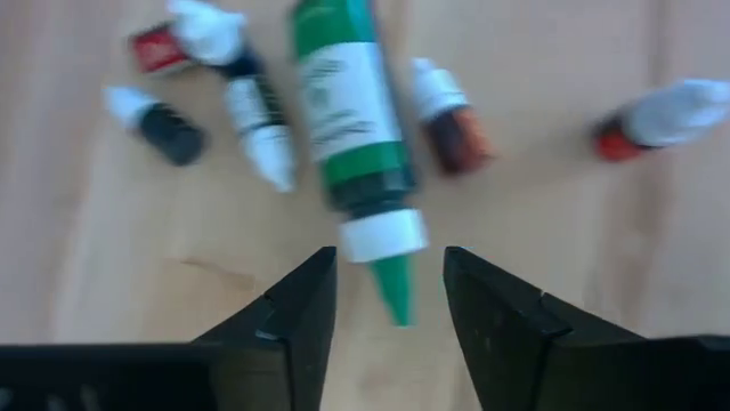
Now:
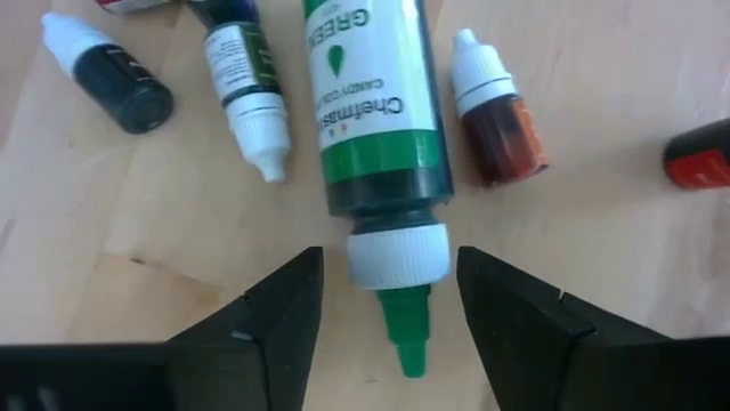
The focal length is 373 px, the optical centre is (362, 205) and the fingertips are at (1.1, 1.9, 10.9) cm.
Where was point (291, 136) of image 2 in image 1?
[297, 155]
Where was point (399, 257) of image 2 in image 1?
[383, 235]
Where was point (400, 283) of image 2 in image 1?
[386, 255]
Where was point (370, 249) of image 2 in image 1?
[360, 232]
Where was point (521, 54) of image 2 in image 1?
[468, 70]
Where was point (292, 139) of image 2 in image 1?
[298, 157]
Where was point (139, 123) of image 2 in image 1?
[182, 158]
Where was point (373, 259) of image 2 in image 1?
[363, 239]
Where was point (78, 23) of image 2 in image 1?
[131, 91]
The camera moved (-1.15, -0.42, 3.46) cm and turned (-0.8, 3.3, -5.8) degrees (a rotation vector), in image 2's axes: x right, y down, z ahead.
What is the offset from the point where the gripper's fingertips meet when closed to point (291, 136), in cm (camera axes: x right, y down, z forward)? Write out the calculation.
Match in image 1: (297, 155)
Lens distortion: small
With the camera's turn undone = (297, 155) rotated by (0.8, -3.3, 5.8) degrees = (280, 142)
Parallax in x = 280 - 291 = -11 px
Pixels from centre = 280 - 362 = -82 px
Depth = (focal length * move right - pixels from centre * move ahead) / parallax = (373 * (-1.15) - (-82) * 3.46) / (-11) = (-428.95 - (-283.72)) / (-11) = -145.23 / (-11) = 13.2 cm
Right of the camera = (x - centre x) * depth / focal length = (291 - 362) * 13.2 / 373 = -2.5 cm
Down from the camera = (y - centre y) * depth / focal length = (136 - 205) * 13.2 / 373 = -2.4 cm
From the fingertips = (right, down, depth) - fingertips = (-2.5, -2.4, 13.2) - (1.1, 1.9, 10.9) = (-3.6, -4.3, 2.3) cm
Is that point where the fingertips would close? no
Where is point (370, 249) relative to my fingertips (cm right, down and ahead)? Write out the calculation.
Match in image 1: (360, 232)
Lens distortion: small
With the camera's turn undone = (360, 232) rotated by (0.8, -3.3, 5.8) degrees = (336, 225)
Parallax in x = 336 - 370 = -34 px
Pixels from centre = 336 - 362 = -26 px
Depth = (focal length * move right - pixels from centre * move ahead) / parallax = (373 * (-1.15) - (-26) * 3.46) / (-34) = (-428.95 - (-89.96)) / (-34) = -338.99 / (-34) = 10.0 cm
Right of the camera = (x - centre x) * depth / focal length = (370 - 362) * 10.0 / 373 = 0.2 cm
Down from the camera = (y - centre y) * depth / focal length = (249 - 205) * 10.0 / 373 = 1.2 cm
From the fingertips = (right, down, depth) - fingertips = (0.2, 1.2, 10.0) - (1.1, 1.9, 10.9) = (-0.9, -0.7, -0.9) cm
Is that point where the fingertips would close? yes
